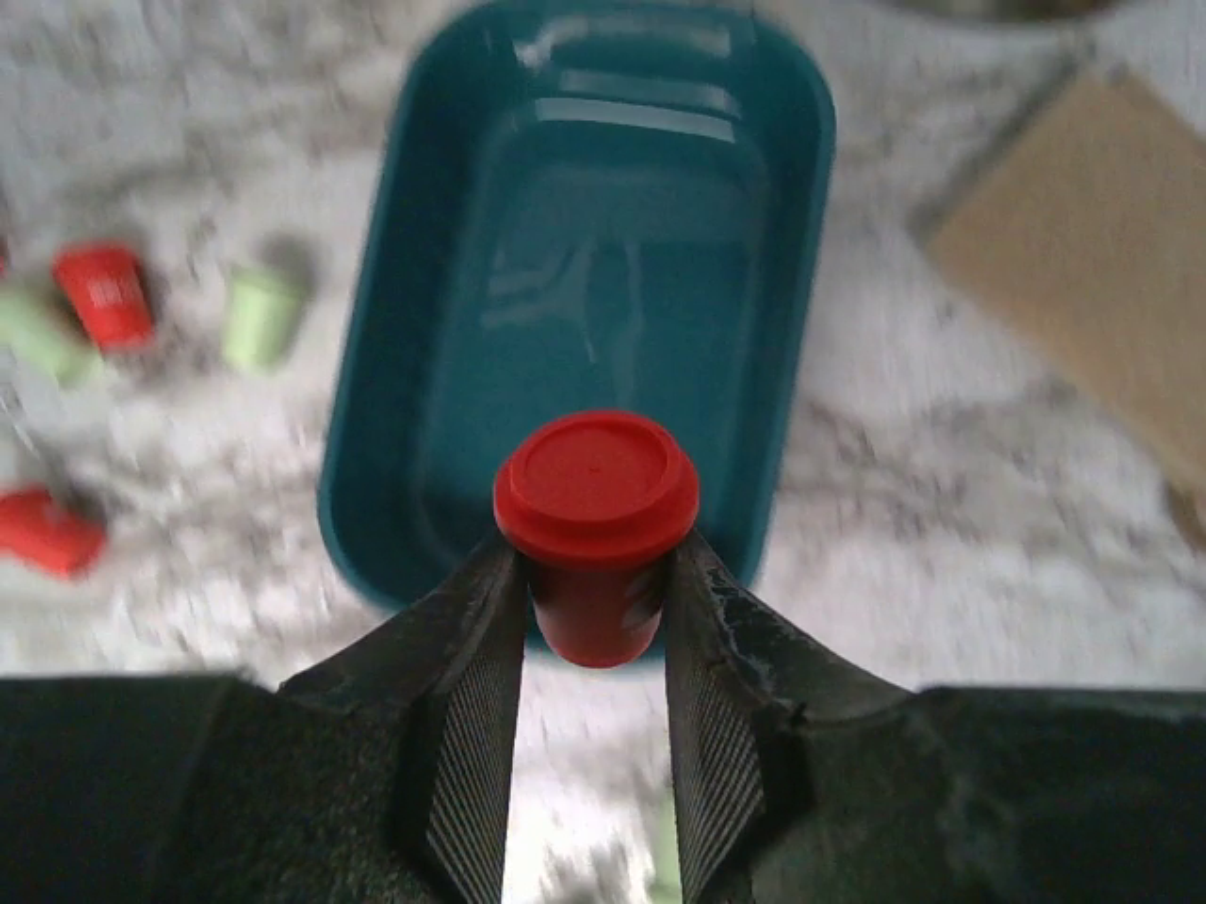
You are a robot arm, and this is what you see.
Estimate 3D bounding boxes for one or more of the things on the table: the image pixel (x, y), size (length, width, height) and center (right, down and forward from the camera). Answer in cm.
light green cup: [264, 306]; [4.5, 3.0, 3.3]; [-15.1, -5.7, 33.3] cm

